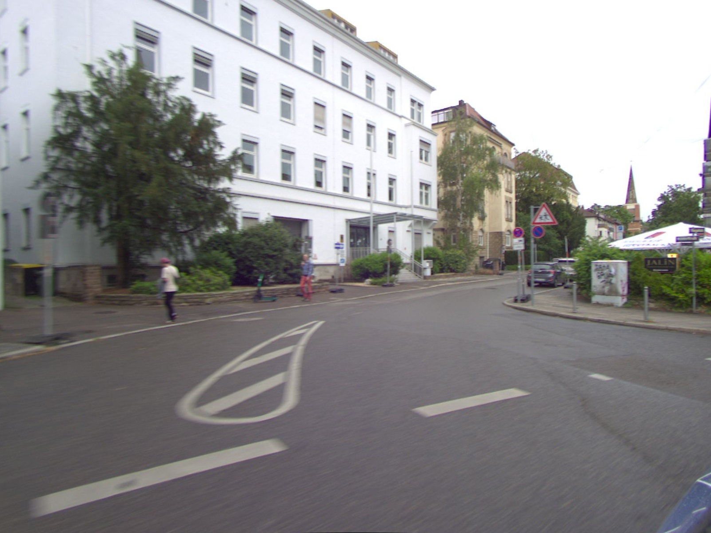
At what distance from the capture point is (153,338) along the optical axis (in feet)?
29.4

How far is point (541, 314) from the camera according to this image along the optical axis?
13.1 metres

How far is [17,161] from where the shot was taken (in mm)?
21981

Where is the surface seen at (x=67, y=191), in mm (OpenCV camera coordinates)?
(-11162, -2801, 17082)

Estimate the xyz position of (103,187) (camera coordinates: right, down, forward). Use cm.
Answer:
(-931, -283, 1630)

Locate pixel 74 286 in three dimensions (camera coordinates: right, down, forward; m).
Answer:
(-10.92, 0.76, 17.18)

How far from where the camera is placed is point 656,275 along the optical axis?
1548 centimetres

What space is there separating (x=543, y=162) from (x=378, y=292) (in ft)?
173

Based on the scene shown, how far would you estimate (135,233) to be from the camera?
1805cm

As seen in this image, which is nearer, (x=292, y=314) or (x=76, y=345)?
(x=76, y=345)

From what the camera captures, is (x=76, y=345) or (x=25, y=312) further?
(x=25, y=312)

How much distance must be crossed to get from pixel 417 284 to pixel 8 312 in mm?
20466

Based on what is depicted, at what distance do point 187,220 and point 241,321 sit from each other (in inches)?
329

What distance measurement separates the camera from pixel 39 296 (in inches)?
716

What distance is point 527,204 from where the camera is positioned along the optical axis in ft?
217

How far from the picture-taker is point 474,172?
4139cm

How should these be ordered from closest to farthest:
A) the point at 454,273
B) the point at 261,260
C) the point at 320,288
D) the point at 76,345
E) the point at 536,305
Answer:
the point at 76,345 → the point at 536,305 → the point at 261,260 → the point at 320,288 → the point at 454,273

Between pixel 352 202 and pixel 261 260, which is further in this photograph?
pixel 352 202

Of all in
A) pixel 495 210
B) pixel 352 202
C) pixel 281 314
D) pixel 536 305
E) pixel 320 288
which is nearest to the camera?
pixel 281 314

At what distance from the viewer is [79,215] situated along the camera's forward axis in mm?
16780

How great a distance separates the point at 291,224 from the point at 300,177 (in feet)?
13.0

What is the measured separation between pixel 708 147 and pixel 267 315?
35539mm

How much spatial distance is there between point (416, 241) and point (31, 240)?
1167 inches
